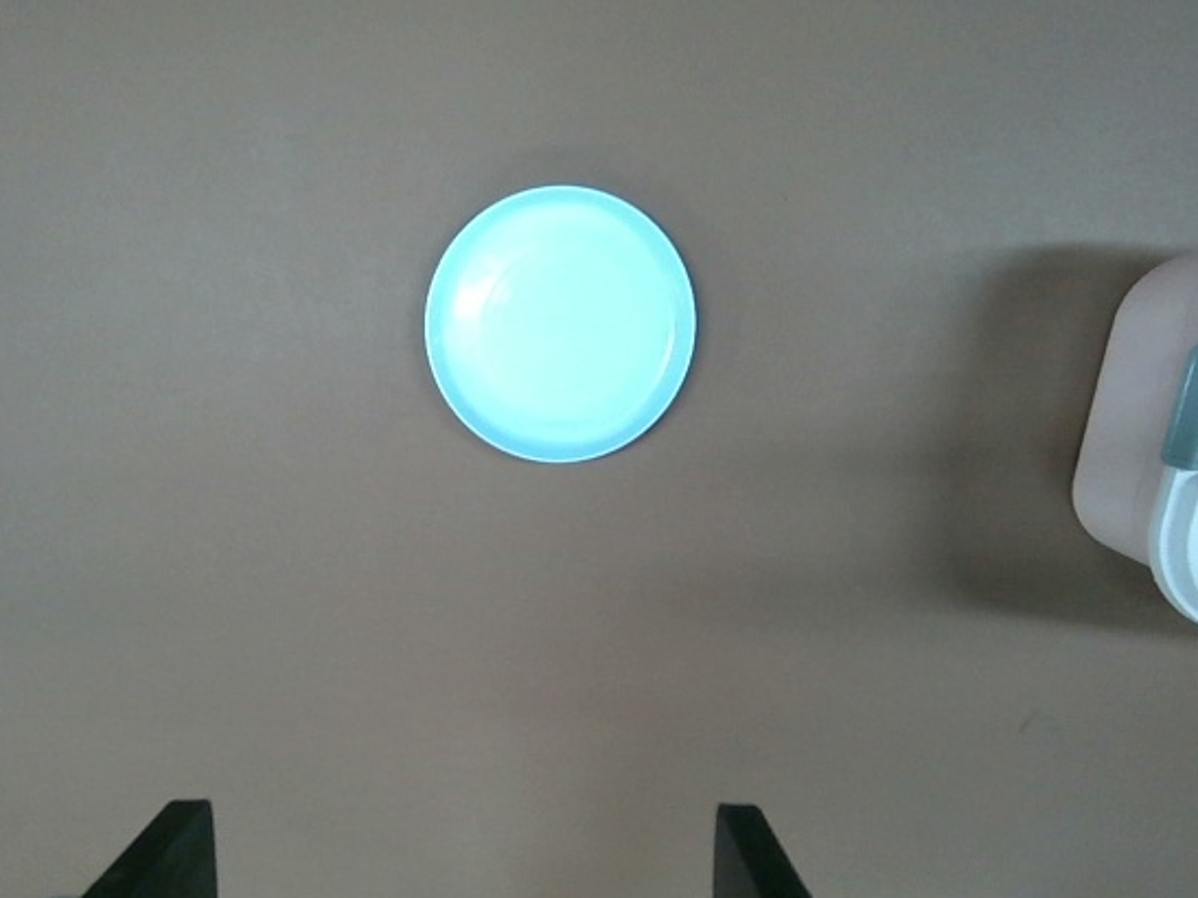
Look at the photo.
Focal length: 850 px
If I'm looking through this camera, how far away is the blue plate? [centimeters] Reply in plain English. Around 59.2 centimetres.
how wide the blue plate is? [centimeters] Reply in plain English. 18.5 centimetres or so.
